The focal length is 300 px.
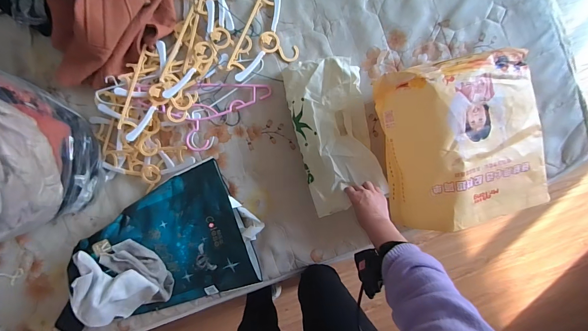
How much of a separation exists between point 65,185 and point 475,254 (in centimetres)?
152.7

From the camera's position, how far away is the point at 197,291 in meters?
0.86

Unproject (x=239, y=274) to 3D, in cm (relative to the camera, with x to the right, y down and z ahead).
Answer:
(-14.8, 29.5, 81.6)

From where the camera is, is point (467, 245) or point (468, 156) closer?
point (468, 156)

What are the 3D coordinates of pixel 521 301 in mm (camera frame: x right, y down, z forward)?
(988, 592, 1303)

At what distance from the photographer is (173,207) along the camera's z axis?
0.82 metres

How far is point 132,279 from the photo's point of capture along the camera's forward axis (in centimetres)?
78.6

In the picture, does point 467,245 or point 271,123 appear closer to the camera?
point 271,123

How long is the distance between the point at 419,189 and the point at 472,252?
33.95 inches

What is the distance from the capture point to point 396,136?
70.8 centimetres

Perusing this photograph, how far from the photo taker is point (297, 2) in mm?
836

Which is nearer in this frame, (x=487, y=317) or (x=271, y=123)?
(x=271, y=123)

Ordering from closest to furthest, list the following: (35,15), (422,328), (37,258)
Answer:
(422,328)
(35,15)
(37,258)

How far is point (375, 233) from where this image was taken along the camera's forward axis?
0.58 m

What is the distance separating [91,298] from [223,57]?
691 mm

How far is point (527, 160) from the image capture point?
2.270ft

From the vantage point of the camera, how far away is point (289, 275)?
872 mm

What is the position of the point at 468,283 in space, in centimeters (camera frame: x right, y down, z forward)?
(78.3, 53.1, 134.7)

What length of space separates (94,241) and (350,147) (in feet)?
2.35

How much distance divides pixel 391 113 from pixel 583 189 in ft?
3.76

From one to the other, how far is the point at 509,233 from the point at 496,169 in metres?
0.86

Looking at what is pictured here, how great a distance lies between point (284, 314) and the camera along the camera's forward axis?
129.9 centimetres

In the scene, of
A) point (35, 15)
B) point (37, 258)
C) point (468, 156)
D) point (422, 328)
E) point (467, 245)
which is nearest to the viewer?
point (422, 328)
